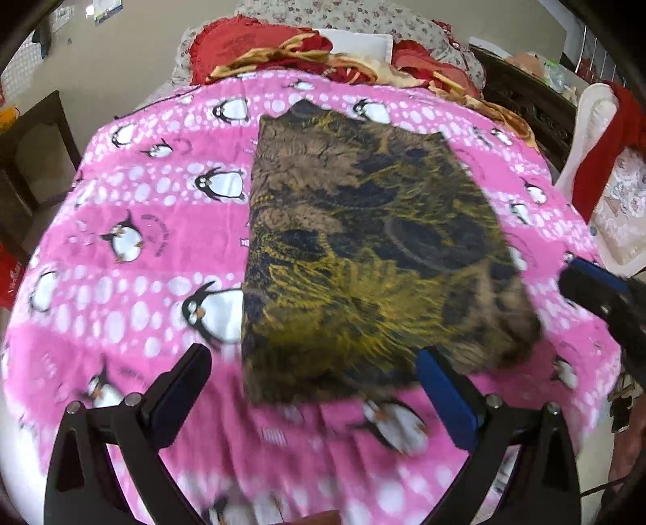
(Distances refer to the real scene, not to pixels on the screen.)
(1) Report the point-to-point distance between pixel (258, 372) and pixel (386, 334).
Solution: about 7.7 cm
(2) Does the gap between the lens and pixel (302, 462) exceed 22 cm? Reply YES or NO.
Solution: NO
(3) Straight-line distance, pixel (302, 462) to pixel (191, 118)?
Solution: about 39.0 cm
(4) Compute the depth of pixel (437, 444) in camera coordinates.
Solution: about 11.5 cm
